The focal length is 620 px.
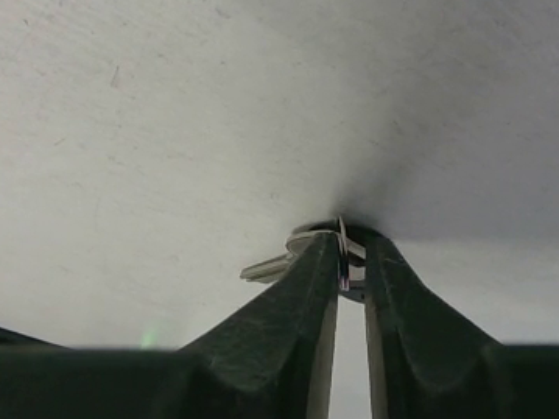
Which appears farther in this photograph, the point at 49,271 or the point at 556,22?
the point at 49,271

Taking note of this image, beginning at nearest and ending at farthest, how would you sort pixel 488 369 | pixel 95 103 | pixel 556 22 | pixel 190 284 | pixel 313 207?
pixel 488 369, pixel 556 22, pixel 95 103, pixel 313 207, pixel 190 284

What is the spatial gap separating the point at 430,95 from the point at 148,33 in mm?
49

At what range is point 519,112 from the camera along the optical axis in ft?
0.34

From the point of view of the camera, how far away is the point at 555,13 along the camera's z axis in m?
0.08

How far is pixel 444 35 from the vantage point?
91 millimetres

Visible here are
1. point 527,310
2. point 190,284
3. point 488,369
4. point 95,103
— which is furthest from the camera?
point 190,284

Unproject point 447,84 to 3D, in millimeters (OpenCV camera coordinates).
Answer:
(28, -21, 100)

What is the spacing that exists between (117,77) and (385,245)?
0.209 ft

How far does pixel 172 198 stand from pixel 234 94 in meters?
0.05

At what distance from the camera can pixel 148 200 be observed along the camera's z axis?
16.2 centimetres

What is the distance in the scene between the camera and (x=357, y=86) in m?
0.11

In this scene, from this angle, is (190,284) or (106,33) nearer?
(106,33)

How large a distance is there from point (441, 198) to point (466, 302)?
0.06 meters

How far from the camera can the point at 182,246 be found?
0.610 feet

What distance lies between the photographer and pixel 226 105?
0.12 m

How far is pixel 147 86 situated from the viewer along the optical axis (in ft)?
0.39

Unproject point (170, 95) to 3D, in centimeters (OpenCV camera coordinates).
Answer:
(-2.1, -2.2, 12.0)

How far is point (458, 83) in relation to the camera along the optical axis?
0.326 feet

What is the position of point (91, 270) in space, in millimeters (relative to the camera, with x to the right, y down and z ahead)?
(-63, 20, 221)

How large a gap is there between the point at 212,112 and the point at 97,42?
0.080 ft

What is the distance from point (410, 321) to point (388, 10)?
0.152ft

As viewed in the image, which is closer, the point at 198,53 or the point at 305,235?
the point at 198,53
